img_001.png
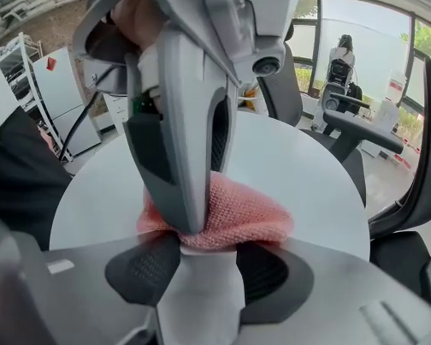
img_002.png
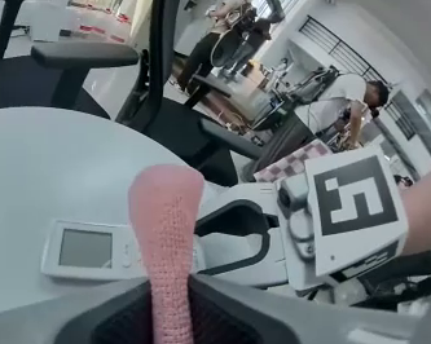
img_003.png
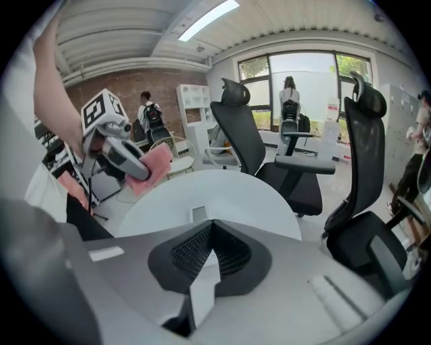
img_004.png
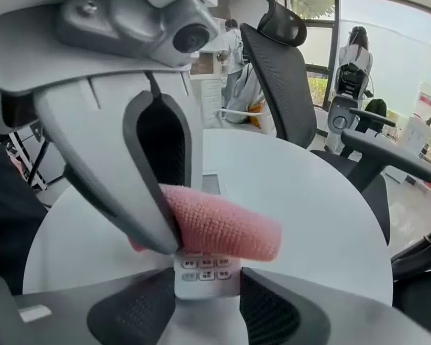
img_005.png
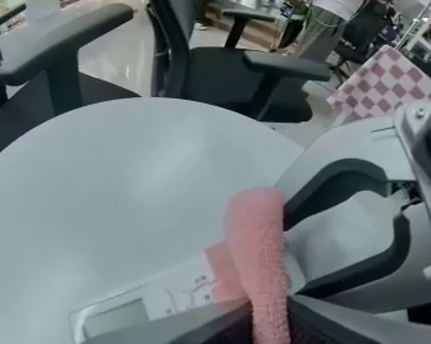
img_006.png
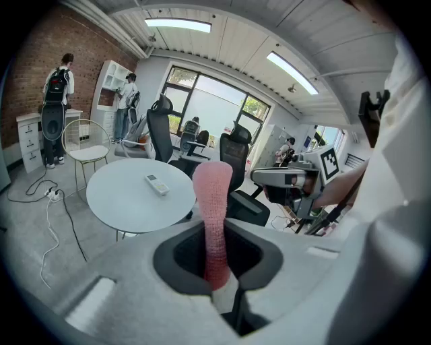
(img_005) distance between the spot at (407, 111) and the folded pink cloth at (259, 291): 12 cm
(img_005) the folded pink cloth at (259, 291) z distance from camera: 9 cm
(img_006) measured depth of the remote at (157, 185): 42 cm
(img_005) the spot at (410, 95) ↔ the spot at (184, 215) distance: 143 cm
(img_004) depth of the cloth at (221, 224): 9 cm
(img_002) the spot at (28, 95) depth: 43 cm
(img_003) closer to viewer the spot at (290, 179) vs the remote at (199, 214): the remote at (199, 214)
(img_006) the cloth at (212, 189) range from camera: 11 cm
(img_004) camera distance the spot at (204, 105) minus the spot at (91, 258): 249 cm
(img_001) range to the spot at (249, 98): 85 cm
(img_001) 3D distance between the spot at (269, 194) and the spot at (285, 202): 2 cm
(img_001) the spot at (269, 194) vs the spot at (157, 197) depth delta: 7 cm
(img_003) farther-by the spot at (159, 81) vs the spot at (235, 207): 174 cm
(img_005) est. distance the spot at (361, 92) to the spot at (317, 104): 69 cm
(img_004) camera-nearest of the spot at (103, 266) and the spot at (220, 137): the spot at (103, 266)
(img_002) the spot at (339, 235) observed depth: 12 cm
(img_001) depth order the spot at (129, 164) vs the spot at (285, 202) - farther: the spot at (129, 164)
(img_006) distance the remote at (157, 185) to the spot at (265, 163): 336 cm
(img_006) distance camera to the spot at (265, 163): 316 cm
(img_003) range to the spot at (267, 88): 222 cm
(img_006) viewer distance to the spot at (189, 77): 260 cm
